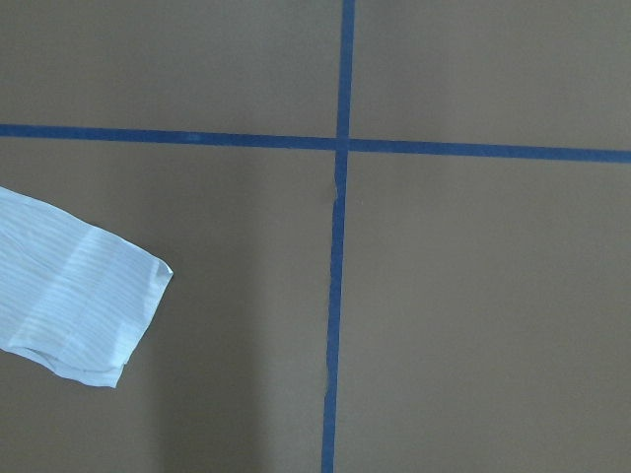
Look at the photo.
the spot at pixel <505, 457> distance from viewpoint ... 15 in
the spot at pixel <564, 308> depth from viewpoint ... 15 in
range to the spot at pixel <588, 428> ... 15 in
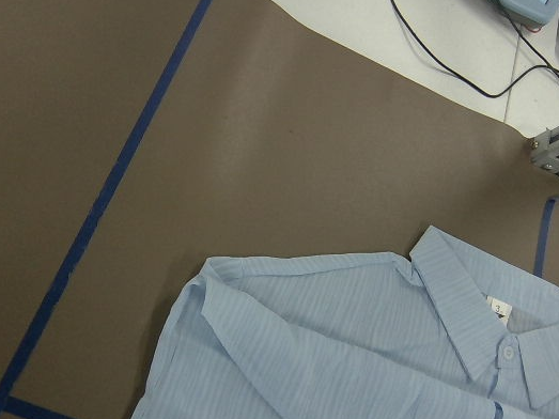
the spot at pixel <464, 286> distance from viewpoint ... 18 in
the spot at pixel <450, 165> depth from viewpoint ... 20 in
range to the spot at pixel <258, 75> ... 18 in
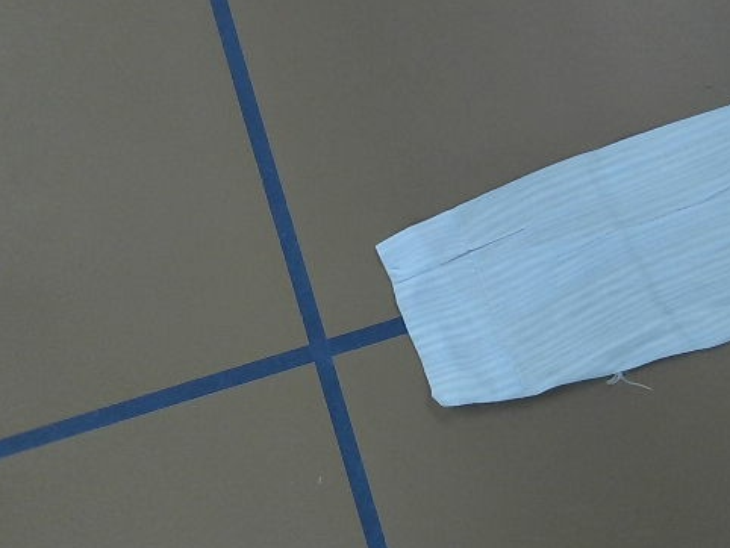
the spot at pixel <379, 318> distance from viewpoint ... 15 in
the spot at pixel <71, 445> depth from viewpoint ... 16 in
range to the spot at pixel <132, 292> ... 16 in
